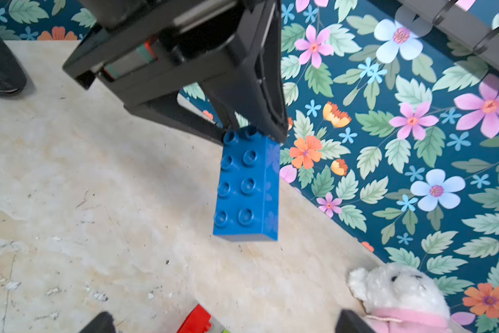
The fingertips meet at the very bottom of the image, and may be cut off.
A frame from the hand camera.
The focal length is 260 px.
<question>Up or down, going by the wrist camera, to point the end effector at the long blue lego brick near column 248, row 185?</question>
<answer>up</answer>
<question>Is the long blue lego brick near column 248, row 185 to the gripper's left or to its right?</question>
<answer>right</answer>
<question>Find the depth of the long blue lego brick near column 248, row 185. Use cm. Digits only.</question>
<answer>14</answer>
